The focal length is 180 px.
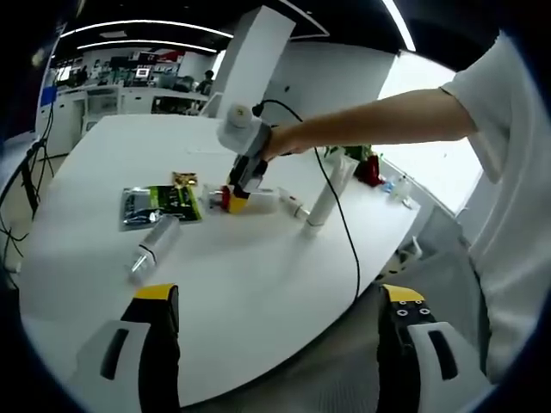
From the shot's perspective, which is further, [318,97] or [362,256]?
[318,97]

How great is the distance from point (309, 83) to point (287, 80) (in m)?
0.575

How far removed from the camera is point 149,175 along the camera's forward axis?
0.354 meters

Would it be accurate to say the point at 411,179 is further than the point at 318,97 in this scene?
No

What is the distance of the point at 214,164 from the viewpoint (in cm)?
51.1

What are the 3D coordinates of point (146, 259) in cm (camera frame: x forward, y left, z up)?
(18.6, 17.4, -7.0)

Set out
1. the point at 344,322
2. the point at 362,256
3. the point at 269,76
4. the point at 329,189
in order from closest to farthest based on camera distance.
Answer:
1. the point at 344,322
2. the point at 329,189
3. the point at 362,256
4. the point at 269,76

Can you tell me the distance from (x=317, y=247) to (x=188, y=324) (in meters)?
0.289

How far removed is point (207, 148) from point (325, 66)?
3104 millimetres

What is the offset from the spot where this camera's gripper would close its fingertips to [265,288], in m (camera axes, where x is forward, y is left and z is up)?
(0.128, 0.018, -0.072)

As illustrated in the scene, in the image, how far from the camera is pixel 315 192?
616 mm

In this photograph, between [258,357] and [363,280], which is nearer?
[258,357]

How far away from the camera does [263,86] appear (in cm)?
265.2

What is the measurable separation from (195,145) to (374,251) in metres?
0.673

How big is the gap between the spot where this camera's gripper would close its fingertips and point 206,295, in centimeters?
14.2

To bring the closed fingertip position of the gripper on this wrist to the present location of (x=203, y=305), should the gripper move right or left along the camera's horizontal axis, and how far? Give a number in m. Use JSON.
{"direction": "left", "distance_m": 0.094}

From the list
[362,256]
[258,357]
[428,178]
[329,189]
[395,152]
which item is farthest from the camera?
[395,152]

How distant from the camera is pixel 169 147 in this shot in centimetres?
50.1

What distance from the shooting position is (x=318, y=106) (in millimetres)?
2703

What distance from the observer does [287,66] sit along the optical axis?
296.2 centimetres

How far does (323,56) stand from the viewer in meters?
2.411

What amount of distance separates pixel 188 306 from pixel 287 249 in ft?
0.679

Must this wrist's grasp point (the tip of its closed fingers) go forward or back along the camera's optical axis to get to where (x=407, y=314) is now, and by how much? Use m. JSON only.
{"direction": "back", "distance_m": 0.059}

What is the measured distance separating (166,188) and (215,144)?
0.379 metres

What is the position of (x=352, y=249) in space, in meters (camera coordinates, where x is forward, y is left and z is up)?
(0.414, -0.180, -0.107)

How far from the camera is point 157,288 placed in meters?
0.086

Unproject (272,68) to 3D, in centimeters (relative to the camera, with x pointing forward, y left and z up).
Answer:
(247.2, 11.4, 236.2)
